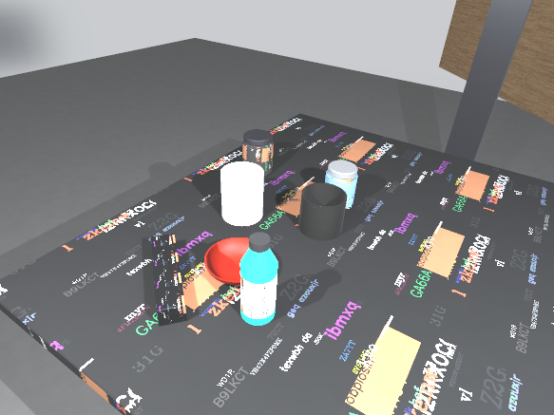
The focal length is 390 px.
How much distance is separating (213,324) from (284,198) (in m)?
0.388

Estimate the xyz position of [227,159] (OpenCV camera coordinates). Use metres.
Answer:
(-0.135, -0.132, 1.070)

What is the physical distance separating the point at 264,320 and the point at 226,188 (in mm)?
286

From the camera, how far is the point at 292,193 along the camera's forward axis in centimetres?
94.0

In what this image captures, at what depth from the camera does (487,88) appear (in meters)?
1.849

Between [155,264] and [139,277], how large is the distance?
1.93 inches

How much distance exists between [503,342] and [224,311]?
17.21 inches

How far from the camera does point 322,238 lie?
0.792m

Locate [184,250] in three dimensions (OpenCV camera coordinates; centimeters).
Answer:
(-17.7, 8.2, 75.3)

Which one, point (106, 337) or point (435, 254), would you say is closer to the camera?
point (106, 337)

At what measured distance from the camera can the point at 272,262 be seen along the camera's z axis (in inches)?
22.14

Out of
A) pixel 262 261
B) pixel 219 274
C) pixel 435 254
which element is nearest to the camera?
pixel 262 261

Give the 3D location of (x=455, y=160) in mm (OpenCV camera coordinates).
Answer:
(515, -137, 1130)

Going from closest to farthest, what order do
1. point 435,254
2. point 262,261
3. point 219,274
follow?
point 262,261 < point 219,274 < point 435,254

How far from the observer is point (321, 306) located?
65.2 centimetres

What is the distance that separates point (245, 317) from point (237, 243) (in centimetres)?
16.9

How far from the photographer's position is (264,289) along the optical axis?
0.571 m

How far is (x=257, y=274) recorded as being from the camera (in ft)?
1.819

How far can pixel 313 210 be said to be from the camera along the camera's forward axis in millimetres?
762

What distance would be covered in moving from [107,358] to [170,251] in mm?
201

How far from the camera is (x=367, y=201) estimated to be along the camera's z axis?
92.4 centimetres
